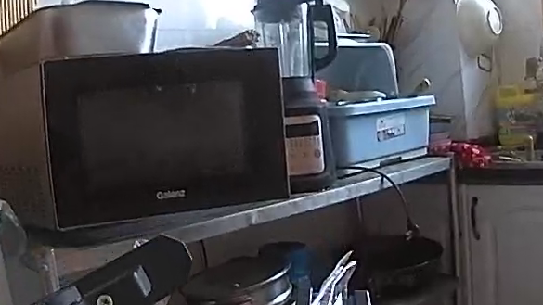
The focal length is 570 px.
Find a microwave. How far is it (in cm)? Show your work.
Position in the image: (111, 138)
Edge pixels: (128, 54), (145, 216)
Size in the image = √((145 − 128)² + (216 − 54)²) = 163 px
Physical size ≈ 25.0 cm
Depth = focal length × physical size ÷ size in the image = 570 × 25.0 ÷ 163 = 87.4 cm
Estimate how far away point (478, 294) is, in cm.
163.3
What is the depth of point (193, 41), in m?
1.385
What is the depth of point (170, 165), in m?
0.863
